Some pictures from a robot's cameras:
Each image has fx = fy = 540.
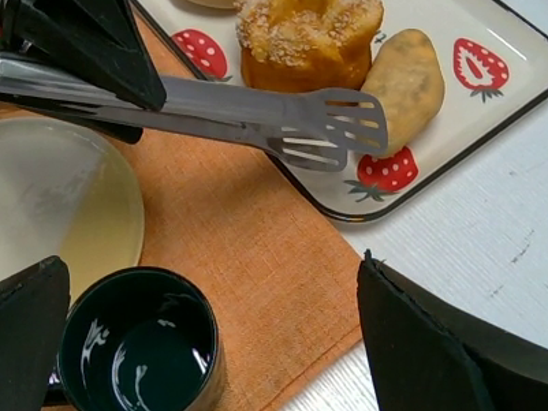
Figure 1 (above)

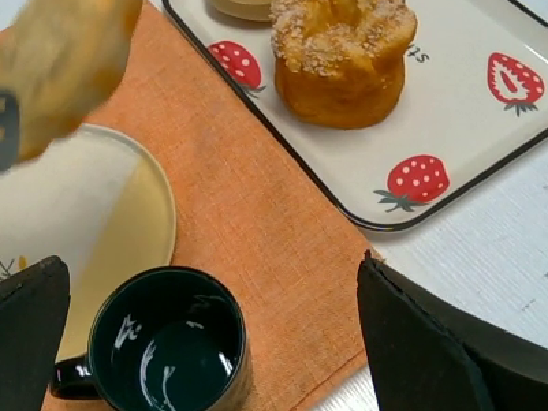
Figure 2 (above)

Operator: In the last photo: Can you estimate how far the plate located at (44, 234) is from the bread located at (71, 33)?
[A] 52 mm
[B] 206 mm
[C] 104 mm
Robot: [B] 206 mm
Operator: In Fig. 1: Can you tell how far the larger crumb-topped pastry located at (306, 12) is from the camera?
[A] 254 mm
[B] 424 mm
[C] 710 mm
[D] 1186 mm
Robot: [B] 424 mm
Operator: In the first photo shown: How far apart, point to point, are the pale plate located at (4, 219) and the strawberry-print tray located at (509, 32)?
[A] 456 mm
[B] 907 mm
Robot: [A] 456 mm
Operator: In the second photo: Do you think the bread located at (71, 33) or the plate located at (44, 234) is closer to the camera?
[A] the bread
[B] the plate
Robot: [A] the bread
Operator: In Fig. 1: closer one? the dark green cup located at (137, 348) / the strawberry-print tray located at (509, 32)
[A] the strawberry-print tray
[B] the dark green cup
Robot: [B] the dark green cup
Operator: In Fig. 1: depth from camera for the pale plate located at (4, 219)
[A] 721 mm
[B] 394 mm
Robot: [B] 394 mm
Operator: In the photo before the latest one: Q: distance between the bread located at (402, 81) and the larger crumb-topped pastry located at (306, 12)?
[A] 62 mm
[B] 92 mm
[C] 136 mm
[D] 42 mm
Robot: [B] 92 mm
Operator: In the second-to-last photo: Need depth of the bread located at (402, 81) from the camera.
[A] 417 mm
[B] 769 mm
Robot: [A] 417 mm
